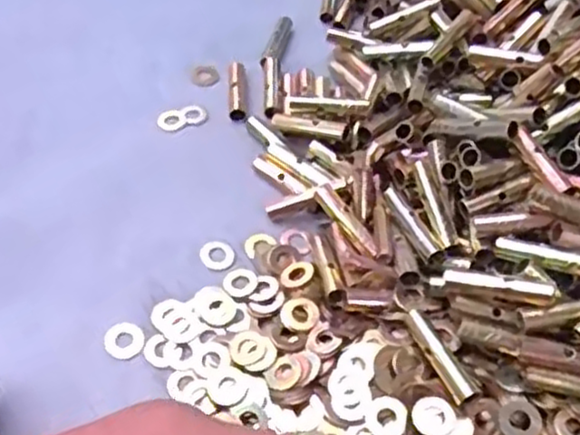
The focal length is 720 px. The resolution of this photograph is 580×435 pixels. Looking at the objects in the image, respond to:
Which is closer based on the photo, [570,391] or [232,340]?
[570,391]

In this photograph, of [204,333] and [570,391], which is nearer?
[570,391]

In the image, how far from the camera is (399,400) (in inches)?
11.48

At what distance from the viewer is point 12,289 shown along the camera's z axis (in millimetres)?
330

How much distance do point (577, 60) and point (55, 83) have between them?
11.09 inches

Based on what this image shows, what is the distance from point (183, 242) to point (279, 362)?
0.273ft

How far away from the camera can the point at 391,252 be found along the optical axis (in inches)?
12.68

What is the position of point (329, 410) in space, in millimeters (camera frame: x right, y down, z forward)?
(16, 80, 297)

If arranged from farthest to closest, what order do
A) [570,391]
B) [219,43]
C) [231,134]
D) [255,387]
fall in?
[219,43] → [231,134] → [255,387] → [570,391]

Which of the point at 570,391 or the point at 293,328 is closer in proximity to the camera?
the point at 570,391

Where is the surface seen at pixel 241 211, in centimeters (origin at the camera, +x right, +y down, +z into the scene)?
(-2.5, -0.3, 36.7)

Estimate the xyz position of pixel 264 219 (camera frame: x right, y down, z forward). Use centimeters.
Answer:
(-1.3, 0.1, 36.5)

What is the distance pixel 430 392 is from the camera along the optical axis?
29.0 cm

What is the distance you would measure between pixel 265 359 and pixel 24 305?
112 mm

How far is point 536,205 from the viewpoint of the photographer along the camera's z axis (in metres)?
0.30

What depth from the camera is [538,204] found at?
301 mm

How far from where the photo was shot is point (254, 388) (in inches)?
12.13

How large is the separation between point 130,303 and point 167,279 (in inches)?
0.83

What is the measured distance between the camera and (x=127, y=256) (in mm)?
346

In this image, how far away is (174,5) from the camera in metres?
0.46

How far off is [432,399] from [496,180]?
10.1 centimetres

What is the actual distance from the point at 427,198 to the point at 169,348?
135 millimetres

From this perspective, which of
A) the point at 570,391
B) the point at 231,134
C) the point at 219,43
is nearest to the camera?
the point at 570,391
